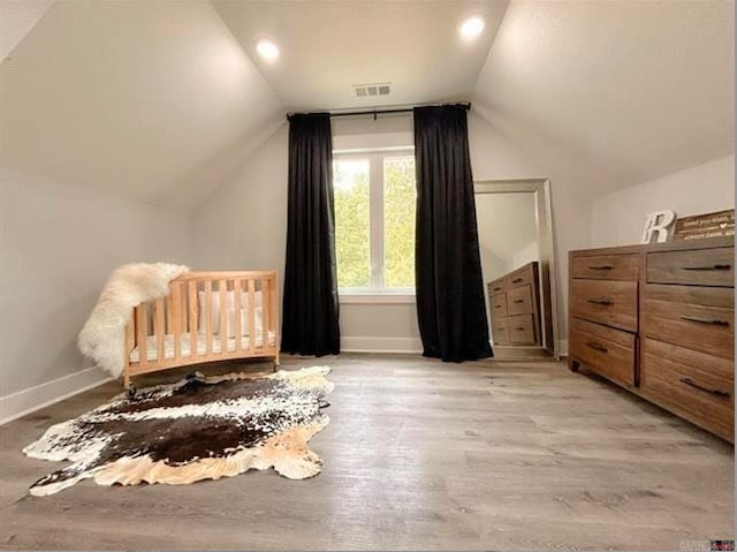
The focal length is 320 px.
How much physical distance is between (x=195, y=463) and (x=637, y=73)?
2872 millimetres

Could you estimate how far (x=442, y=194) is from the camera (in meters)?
2.89

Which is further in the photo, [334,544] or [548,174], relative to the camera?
[548,174]

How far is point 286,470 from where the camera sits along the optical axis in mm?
1297

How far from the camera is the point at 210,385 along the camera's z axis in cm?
227

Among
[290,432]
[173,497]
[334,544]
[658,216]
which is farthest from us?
[658,216]

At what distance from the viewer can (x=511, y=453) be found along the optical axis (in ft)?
4.65

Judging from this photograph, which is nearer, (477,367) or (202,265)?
(477,367)

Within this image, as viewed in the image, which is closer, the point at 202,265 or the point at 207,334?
the point at 207,334

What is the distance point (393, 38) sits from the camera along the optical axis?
2.12 metres

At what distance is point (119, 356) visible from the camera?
6.44 ft

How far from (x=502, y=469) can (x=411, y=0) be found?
8.15 ft

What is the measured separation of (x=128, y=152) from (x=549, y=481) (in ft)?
10.2

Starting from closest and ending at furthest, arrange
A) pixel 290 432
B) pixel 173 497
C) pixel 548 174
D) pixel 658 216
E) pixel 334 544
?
pixel 334 544
pixel 173 497
pixel 290 432
pixel 658 216
pixel 548 174

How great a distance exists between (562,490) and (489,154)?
2696mm

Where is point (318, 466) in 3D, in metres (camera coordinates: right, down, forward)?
(-0.21, 0.80, 1.33)

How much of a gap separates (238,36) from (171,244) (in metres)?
1.93

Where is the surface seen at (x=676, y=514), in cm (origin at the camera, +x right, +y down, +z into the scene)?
(103, 80, 106)

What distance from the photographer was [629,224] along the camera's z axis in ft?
8.30

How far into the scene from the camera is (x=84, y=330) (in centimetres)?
189

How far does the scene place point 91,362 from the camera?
2.29 meters

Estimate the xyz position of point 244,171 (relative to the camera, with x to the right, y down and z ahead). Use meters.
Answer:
(-1.27, -1.08, 3.25)

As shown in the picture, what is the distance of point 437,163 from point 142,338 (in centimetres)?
269
